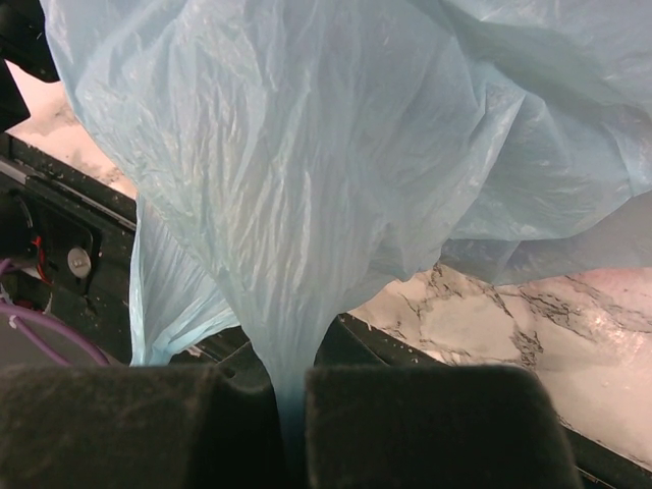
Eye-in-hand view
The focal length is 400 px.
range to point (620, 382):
21.8 cm.
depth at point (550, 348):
22.9 cm.
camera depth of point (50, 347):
40.9 cm.
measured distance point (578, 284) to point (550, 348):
4.1 cm.
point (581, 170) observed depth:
16.1 cm.
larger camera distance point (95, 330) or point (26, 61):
Point (95, 330).
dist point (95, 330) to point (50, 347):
7.5 cm.
